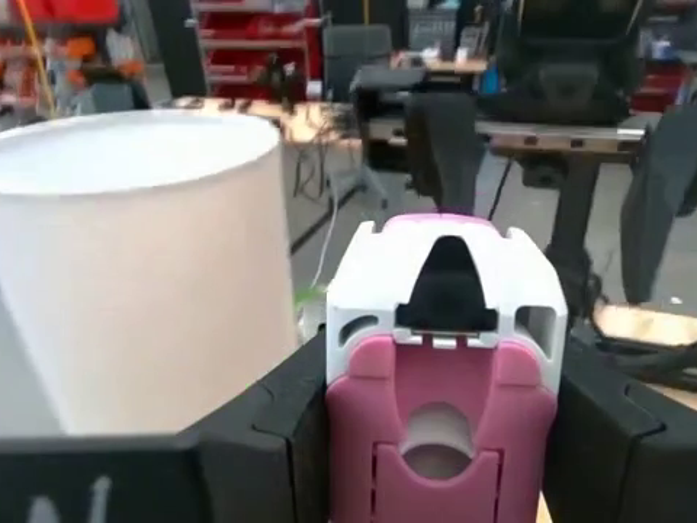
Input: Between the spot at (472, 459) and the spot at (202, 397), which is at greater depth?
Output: spot at (202, 397)
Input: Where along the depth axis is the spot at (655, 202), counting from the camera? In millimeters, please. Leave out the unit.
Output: 163
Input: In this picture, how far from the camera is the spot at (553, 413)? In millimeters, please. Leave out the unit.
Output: 71
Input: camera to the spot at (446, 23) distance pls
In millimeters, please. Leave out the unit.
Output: 4623
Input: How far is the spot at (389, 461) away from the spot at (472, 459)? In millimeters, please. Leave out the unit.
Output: 13
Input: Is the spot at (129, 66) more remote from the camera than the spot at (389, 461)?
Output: Yes
